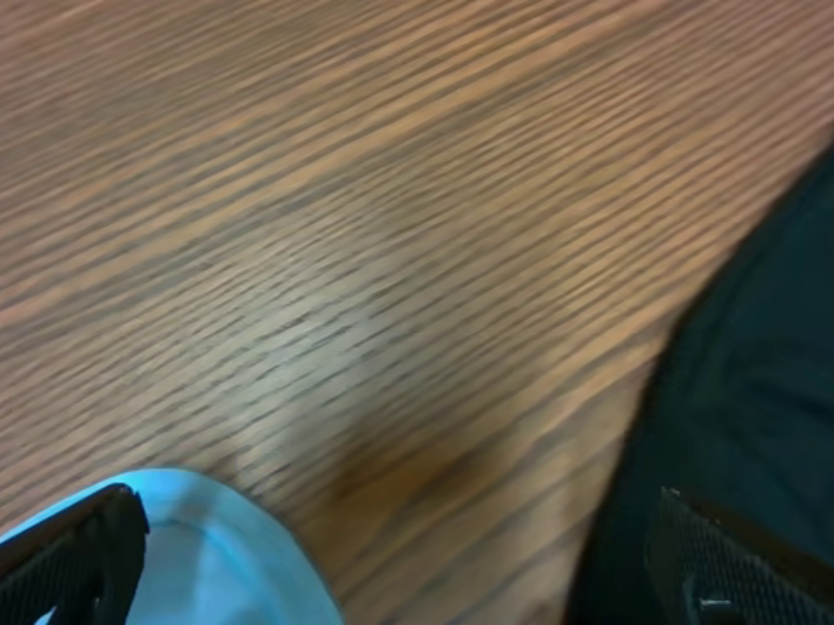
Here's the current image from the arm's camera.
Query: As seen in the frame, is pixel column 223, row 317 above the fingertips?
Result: Yes
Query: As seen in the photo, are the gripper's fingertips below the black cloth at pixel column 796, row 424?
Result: Yes
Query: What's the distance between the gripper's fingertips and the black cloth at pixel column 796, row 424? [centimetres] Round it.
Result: Roughly 13 centimeters
